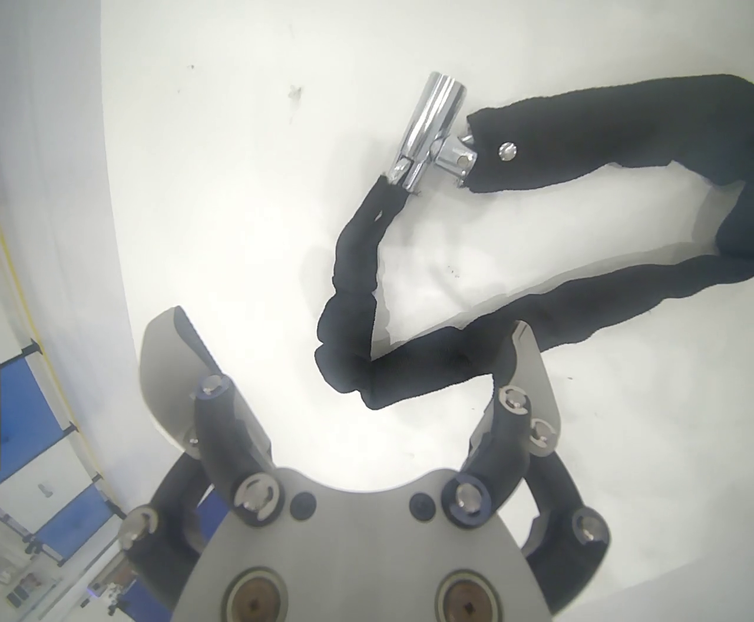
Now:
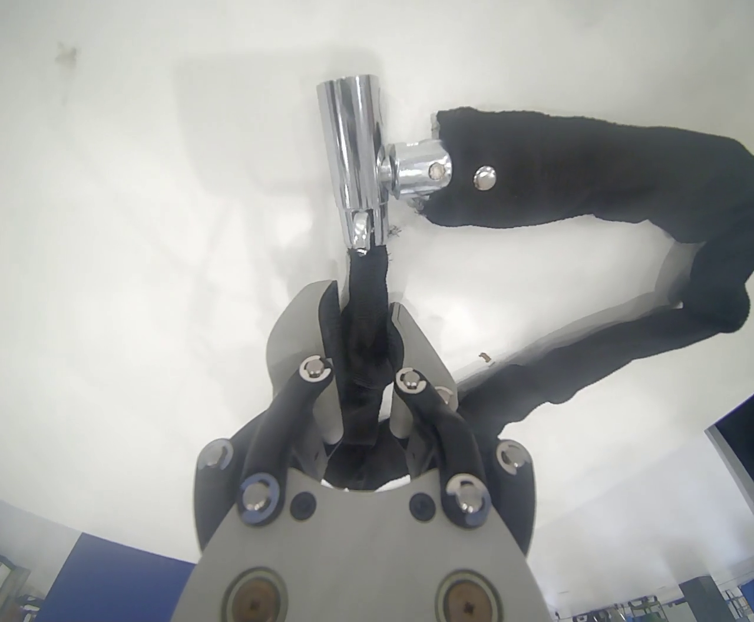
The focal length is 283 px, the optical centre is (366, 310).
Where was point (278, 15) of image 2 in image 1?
[423, 50]
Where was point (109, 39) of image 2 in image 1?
[319, 81]
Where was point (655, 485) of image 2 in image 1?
out of view
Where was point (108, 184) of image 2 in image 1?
[306, 175]
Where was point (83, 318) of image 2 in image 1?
[271, 273]
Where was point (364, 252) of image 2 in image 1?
moved
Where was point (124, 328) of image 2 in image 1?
[296, 281]
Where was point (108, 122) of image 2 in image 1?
[313, 134]
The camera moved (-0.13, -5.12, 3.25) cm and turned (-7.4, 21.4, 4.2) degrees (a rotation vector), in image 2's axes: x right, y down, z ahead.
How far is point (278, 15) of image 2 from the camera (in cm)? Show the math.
Match in image 1: (423, 50)
Lens distortion: too large to triangulate
Estimated depth: about 8.0 cm
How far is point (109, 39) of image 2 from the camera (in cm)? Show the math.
Match in image 1: (319, 81)
Lens distortion: too large to triangulate
Estimated depth: about 8.1 cm
